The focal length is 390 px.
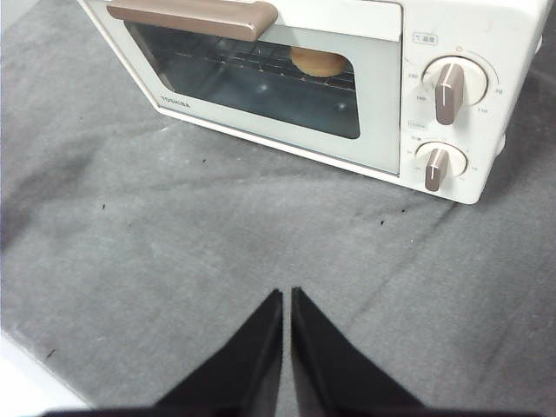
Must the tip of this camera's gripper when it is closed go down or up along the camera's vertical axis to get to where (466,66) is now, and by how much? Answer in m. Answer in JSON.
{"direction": "up", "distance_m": 0.107}

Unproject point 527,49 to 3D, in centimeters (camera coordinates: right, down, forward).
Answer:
(12.0, -7.8, 19.3)

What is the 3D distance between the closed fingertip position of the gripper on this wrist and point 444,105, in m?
0.162

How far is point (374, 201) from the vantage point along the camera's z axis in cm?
37.9

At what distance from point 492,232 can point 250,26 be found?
258mm

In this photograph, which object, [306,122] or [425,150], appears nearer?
[425,150]

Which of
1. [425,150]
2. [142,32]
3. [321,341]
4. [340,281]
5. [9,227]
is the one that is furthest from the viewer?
[9,227]

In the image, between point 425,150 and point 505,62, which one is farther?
point 425,150

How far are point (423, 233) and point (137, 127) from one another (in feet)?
1.238

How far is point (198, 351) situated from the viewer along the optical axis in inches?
13.48

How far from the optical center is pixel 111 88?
1.875 feet

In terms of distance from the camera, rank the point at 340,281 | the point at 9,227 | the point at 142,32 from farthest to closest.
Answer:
the point at 9,227
the point at 142,32
the point at 340,281

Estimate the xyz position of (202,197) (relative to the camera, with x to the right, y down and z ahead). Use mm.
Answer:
(-90, -11, 429)

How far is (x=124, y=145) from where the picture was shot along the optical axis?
500 millimetres

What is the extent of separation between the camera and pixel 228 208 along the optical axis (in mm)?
414

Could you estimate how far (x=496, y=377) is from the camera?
283 mm

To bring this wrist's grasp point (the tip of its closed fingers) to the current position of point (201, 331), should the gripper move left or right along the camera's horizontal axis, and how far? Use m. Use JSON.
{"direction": "left", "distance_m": 0.075}

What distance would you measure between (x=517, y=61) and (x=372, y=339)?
0.219 meters

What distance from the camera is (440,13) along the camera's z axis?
7.88 inches

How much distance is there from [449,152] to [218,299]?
0.233 metres

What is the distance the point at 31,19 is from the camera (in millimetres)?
748

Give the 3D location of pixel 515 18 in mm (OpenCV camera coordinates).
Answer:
(108, -88, 183)

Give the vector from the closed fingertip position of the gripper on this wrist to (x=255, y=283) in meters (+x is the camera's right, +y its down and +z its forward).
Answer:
(-0.028, 0.041, 0.240)

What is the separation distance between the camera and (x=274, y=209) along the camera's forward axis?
0.400m

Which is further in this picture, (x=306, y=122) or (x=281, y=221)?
(x=281, y=221)

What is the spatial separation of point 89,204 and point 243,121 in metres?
0.212

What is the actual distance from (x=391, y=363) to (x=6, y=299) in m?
0.396
